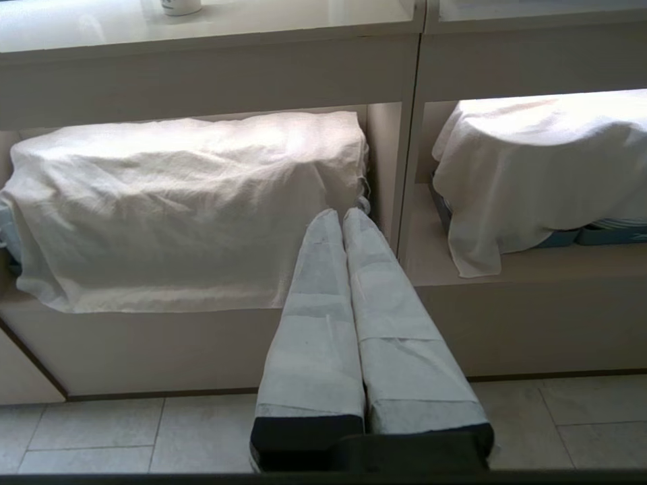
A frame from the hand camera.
From this vantage point, how far off is the surface at (x=164, y=229) (millimeters)? A rough figure will do.

853 mm

Tell me whether the surface at (x=118, y=297) is closer to the camera than the surface at (x=627, y=459). Yes or no?

yes

Let me know whether the surface at (x=437, y=310) is farther from the camera than 580 mm. Yes or no?

yes

How far apart are the surface at (x=118, y=297) and the surface at (x=576, y=410) in real space, point to point (millimeters)? A rough figure will do.

1112 mm

What distance is the surface at (x=244, y=370) from the camera at (millimeters)? A rough figure will do.

1064 mm

